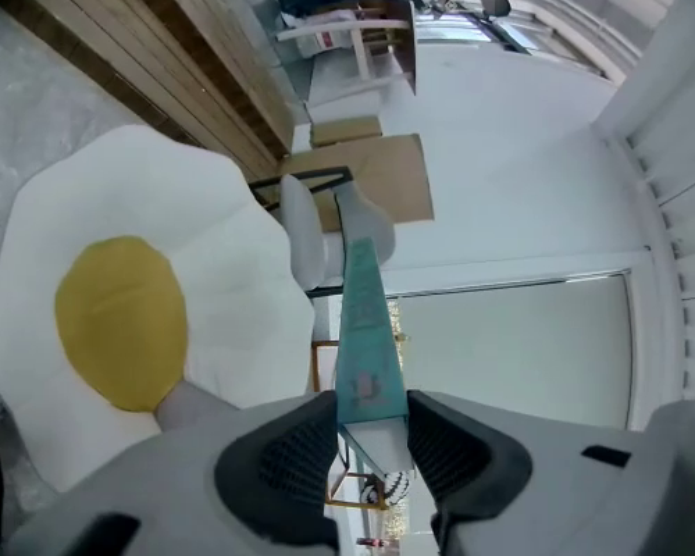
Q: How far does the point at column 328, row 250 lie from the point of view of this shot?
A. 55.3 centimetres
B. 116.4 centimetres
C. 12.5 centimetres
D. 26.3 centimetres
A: B
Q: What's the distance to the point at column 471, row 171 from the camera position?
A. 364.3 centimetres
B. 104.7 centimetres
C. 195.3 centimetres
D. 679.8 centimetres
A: B
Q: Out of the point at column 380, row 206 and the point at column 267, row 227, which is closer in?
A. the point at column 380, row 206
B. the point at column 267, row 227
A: B
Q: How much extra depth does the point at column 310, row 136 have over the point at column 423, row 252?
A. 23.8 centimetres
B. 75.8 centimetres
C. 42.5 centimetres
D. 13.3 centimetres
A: A
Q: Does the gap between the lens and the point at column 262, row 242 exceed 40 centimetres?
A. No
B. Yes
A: B
